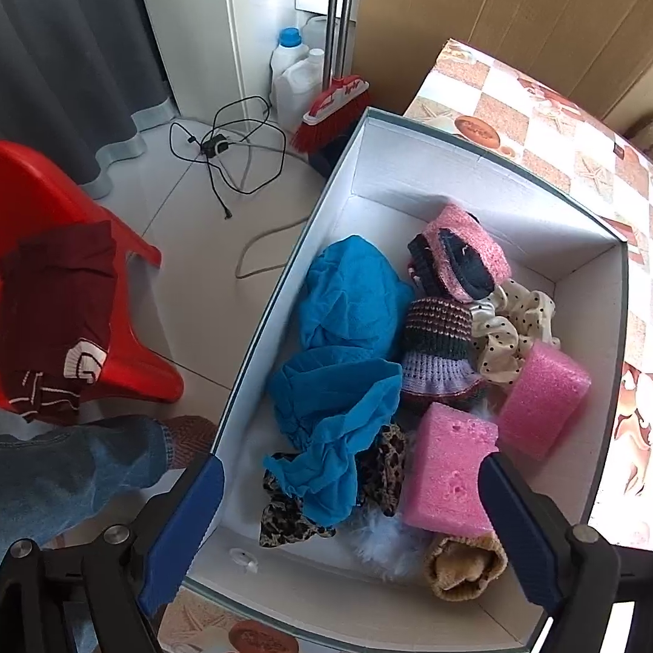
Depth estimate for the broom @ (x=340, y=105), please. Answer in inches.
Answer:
About 29.3 inches from the camera.
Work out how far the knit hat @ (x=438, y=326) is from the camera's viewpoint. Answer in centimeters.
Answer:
Close to 21.9 centimeters.
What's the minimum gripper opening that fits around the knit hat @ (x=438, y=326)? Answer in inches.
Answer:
It measures about 1.7 inches.
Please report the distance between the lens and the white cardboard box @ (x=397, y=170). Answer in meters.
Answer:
The camera is 0.244 meters from the white cardboard box @ (x=397, y=170).
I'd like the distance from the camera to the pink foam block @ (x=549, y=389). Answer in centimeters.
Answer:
Estimated at 20.8 centimeters.
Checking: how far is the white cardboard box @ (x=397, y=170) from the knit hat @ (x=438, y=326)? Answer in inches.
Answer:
Close to 4.7 inches.
